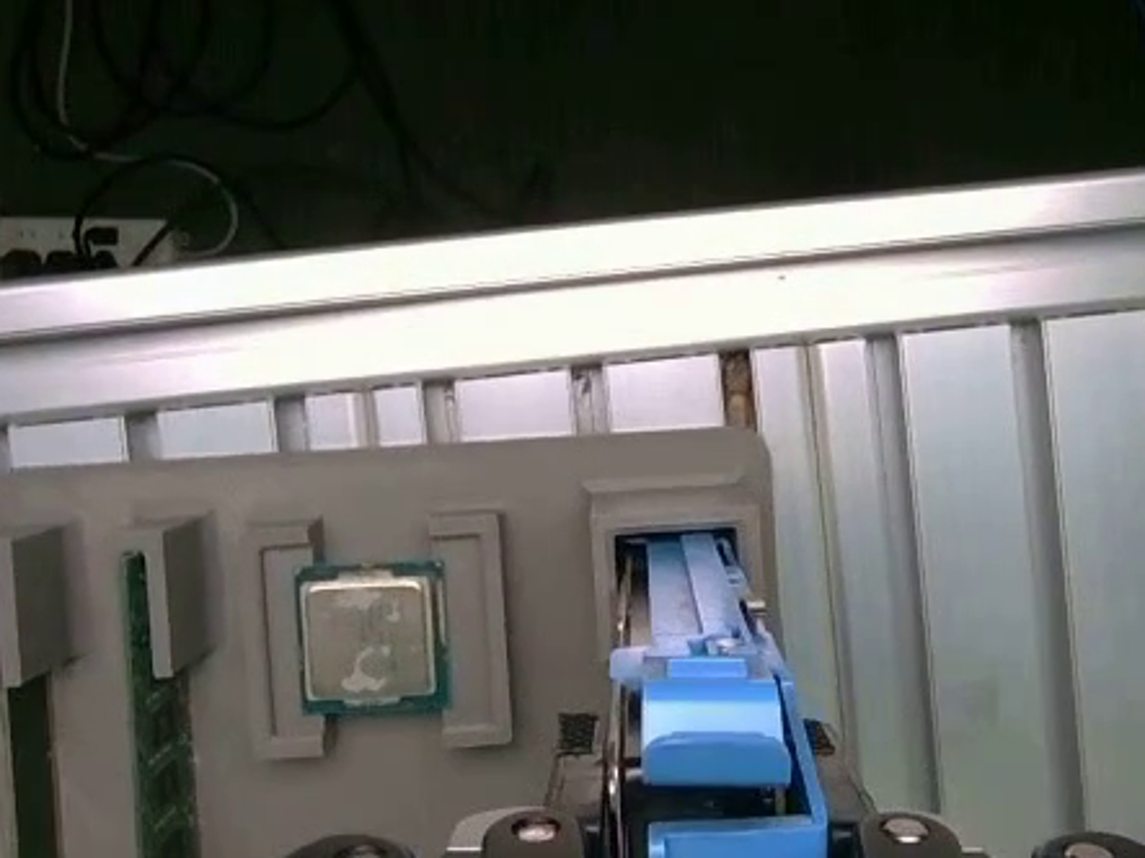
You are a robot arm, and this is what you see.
Q1. Is there more horizontal room between the processor and the right edge of the photo than between it and the left edge?
A1. yes

Q2. A crop window starts centred on the image; to move it farther from the processor, should it slide right or left?
A2. right

